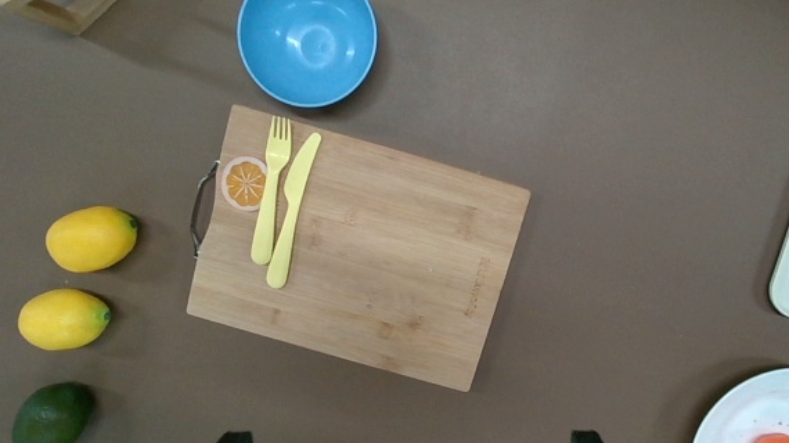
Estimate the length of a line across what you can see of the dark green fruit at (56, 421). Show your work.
Real span ≈ 6.6 cm
Opposite edges: (22, 404), (80, 433)
Span in pixels = √((80 − 22)² + (433 − 404)²) = 65 px
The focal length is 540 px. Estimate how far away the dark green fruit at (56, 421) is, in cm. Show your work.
Distance from the camera = focal length × real span ÷ span in pixels = 540 × 6.6 ÷ 65 = 54.8 cm
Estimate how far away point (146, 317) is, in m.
0.61
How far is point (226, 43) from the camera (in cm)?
56.6
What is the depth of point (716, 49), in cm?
56.6
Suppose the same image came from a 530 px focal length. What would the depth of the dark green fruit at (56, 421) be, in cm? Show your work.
Distance from the camera = focal length × real span ÷ span in pixels = 530 × 6.6 ÷ 65 = 53.8 cm
